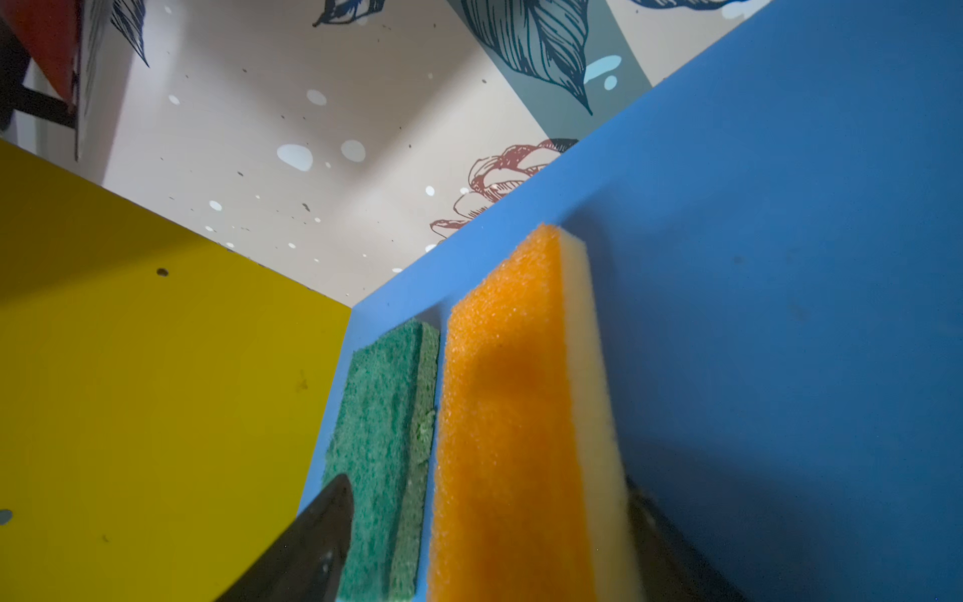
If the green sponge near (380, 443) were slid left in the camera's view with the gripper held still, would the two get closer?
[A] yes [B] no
[B] no
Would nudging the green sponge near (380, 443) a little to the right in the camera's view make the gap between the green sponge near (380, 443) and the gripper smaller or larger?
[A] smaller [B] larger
[A] smaller
